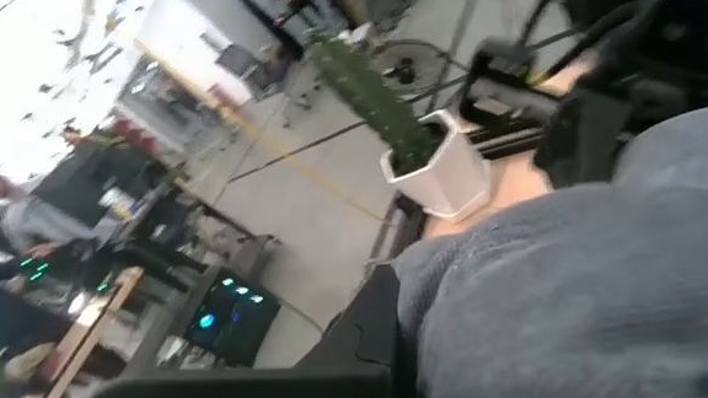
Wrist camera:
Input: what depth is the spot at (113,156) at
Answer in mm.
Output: around 2394mm
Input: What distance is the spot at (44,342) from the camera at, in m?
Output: around 2.18m
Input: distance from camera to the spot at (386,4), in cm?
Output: around 423cm
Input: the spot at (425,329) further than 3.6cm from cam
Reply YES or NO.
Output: YES
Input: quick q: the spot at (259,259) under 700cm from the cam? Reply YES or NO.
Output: YES
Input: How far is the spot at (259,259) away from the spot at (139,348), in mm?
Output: around 1015mm
